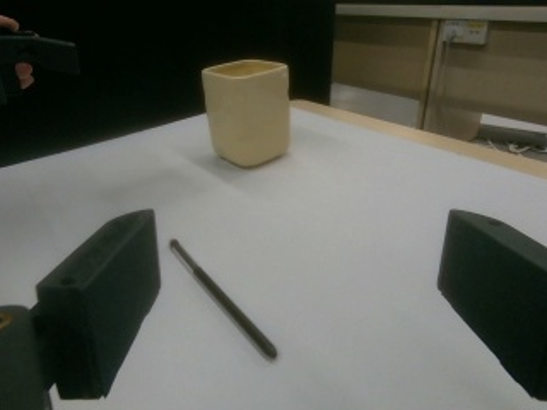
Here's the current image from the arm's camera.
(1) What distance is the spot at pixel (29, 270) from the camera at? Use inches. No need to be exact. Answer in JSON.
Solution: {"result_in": 12}
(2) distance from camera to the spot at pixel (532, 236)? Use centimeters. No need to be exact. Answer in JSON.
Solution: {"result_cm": 32}
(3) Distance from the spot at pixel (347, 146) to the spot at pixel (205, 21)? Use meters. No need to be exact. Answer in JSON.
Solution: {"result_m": 0.79}
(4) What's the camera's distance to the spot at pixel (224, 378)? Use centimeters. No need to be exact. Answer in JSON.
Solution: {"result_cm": 22}
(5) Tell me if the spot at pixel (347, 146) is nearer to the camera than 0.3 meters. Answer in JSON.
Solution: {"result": false}
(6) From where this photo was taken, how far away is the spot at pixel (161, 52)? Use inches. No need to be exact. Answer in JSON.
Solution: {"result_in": 41}
